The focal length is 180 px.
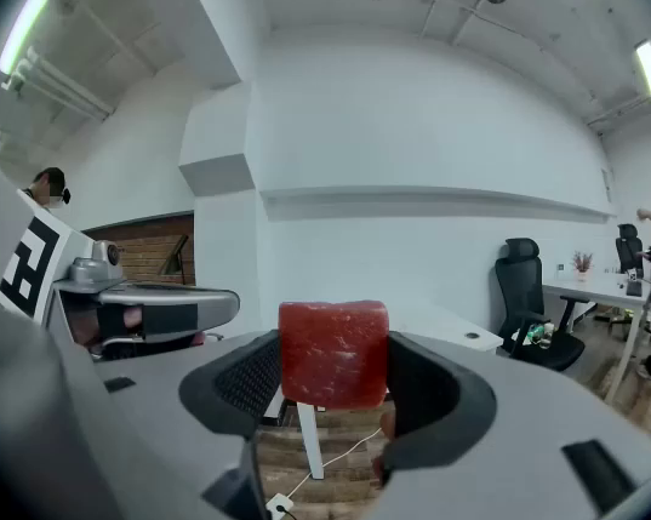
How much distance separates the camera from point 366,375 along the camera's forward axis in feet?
0.335

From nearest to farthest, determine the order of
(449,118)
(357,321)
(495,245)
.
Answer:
(357,321) → (449,118) → (495,245)

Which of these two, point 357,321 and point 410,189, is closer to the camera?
point 357,321

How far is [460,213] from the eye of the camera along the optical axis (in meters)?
1.034

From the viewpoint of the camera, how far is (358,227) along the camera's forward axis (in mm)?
1075

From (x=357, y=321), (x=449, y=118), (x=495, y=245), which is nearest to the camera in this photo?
(x=357, y=321)

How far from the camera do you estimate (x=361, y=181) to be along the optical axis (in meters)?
0.902

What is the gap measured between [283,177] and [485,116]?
5.085 feet

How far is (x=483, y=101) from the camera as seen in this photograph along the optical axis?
81.6 cm

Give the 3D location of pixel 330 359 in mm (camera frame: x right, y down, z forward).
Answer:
(2, 57, 101)

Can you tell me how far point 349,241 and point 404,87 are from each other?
3.692ft

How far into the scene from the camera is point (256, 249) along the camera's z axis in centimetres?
91.4

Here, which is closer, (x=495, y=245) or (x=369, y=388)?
(x=369, y=388)

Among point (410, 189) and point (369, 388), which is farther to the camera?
point (410, 189)

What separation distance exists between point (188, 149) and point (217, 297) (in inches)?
42.54

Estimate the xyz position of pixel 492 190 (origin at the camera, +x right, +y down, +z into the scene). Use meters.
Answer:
(1.093, -0.431, 0.869)

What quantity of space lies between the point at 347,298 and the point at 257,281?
1.727 feet

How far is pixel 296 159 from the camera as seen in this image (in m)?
0.907

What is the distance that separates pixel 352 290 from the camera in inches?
43.29

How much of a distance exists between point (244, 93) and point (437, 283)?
5.294ft

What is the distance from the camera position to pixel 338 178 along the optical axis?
2.973 feet

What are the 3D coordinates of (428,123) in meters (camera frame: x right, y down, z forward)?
(0.642, -0.855, 0.860)

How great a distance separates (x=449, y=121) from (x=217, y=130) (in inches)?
55.46
